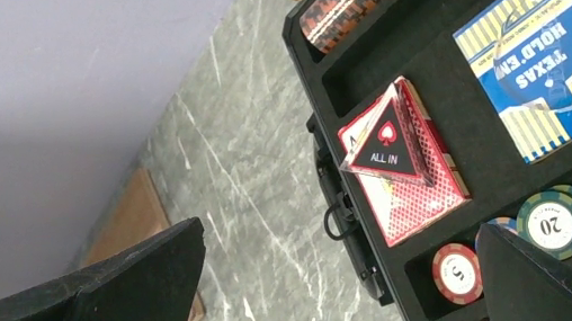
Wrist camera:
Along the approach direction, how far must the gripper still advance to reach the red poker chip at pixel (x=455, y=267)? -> Around 3.0 in forward.
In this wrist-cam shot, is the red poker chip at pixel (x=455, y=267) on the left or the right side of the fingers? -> Easy: right.
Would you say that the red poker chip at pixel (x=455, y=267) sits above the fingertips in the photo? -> No.
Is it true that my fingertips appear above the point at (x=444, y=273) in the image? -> Yes.
